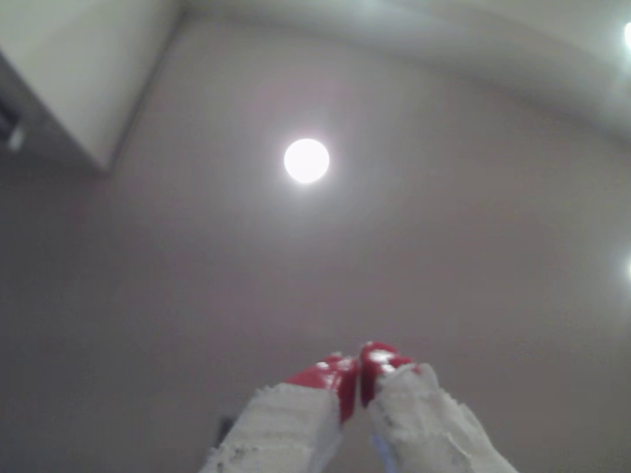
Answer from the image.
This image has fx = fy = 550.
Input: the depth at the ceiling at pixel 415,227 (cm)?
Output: It's about 95.7 cm away.
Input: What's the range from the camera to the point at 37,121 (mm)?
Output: 693 mm, roughly.
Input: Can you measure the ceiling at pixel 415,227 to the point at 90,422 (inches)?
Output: roughly 27.6 in
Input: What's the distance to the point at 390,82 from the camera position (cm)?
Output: Somewhere near 101.5 cm.
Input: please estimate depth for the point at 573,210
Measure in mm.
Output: Looks like 975 mm.
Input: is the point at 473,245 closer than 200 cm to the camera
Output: yes
